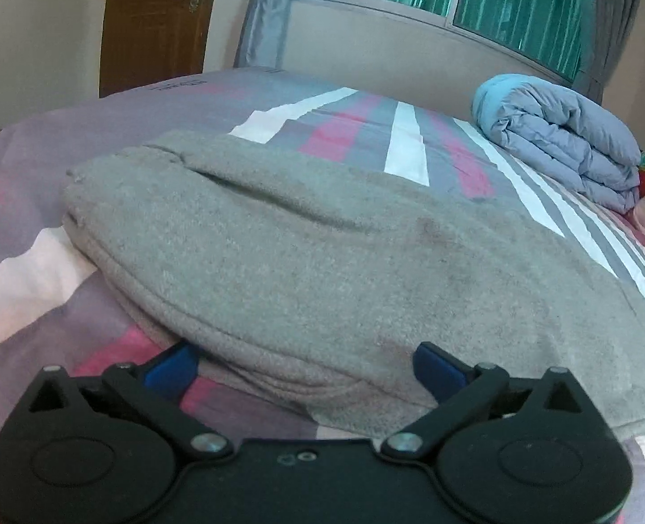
Q: Quick one: depth of the spot at <298, 65>?
Options: 284cm | 141cm
A: 141cm
Q: Estimate how far from the lens the spot at <417, 433> is.
Options: 6cm | 3cm | 2cm
A: 6cm
Q: Give the depth of the spot at <214, 20> relative to the camera.
Options: 1264cm | 277cm | 592cm | 130cm
A: 130cm
Q: What's the 3D distance the spot at <417, 433> to the spot at <83, 80>?
Options: 232cm | 424cm
A: 232cm
Q: Answer this for the image: the spot at <563, 220> closer to the camera than the spot at <148, 154>?
Options: Yes | No
A: No
Q: the depth at the spot at <194, 236>?
Options: 9cm | 29cm | 16cm | 5cm
A: 16cm
Q: Estimate the camera's range to the spot at <83, 80>.
Options: 22cm | 140cm | 41cm | 76cm
A: 140cm
